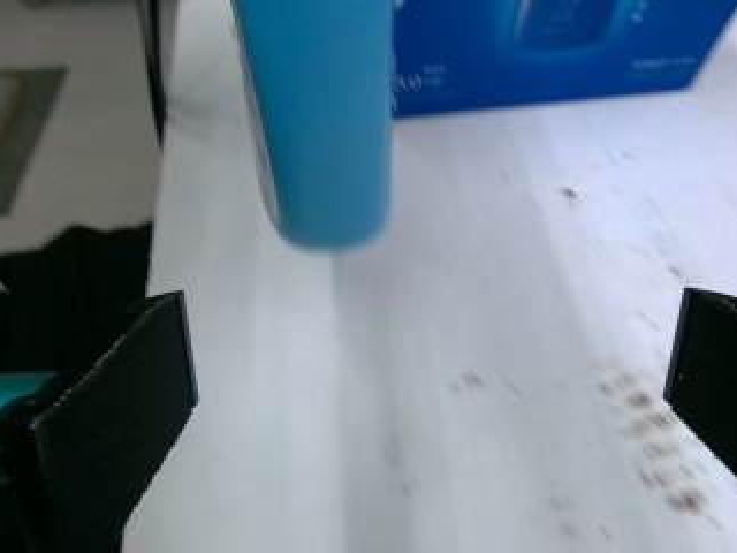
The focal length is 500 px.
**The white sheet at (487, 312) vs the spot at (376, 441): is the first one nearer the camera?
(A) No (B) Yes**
A

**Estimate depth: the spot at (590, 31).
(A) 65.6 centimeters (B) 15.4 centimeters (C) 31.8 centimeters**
C

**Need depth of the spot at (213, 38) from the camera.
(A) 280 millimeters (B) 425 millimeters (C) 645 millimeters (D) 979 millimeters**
B

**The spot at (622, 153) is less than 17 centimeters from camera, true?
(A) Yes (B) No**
B

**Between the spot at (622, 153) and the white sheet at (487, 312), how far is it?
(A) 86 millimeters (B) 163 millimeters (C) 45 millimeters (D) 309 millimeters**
B

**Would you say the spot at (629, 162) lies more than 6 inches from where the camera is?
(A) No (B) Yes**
B

